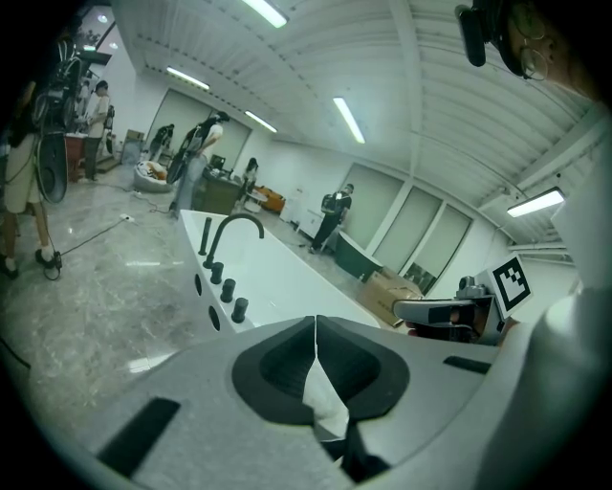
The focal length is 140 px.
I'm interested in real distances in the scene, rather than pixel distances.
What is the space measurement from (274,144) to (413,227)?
565.9cm

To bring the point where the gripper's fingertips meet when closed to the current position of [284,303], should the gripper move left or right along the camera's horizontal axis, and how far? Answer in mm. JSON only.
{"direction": "left", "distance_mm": 214}

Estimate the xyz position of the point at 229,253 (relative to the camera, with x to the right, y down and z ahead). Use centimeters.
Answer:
(-74.3, 6.8, 122.2)

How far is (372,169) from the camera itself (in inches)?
134.29

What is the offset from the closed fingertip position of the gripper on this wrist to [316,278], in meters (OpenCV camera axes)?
(0.041, 0.179, 0.914)

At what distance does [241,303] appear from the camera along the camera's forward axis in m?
0.408

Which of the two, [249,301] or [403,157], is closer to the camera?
[249,301]

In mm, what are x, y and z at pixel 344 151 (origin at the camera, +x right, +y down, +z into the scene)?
(955, -2611, 3547)

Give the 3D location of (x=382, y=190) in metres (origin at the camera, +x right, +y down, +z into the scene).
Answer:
(1.833, -1.384, 3.302)

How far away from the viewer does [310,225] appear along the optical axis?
365.4cm

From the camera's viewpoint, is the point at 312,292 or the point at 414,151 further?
the point at 414,151

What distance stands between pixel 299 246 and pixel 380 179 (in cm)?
266.8

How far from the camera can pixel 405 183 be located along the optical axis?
2.980 meters

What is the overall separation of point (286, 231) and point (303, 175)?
6.825 feet

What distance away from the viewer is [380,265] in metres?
2.649

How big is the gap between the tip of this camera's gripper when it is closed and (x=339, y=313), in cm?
91.7

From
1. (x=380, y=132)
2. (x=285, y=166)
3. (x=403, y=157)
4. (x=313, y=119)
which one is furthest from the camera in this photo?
(x=285, y=166)

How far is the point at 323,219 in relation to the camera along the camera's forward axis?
3.195m

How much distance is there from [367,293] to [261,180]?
5449 millimetres

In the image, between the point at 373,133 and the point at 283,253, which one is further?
the point at 373,133

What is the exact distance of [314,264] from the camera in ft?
8.588

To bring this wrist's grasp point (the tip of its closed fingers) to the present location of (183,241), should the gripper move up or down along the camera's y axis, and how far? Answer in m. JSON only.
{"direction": "up", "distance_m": 0.078}

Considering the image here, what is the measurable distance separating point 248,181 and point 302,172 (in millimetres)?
1791

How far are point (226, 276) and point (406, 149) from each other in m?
3.710

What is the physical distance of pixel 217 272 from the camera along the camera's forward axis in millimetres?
500

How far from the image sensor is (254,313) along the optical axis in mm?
976

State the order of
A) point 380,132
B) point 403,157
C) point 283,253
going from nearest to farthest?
1. point 283,253
2. point 380,132
3. point 403,157
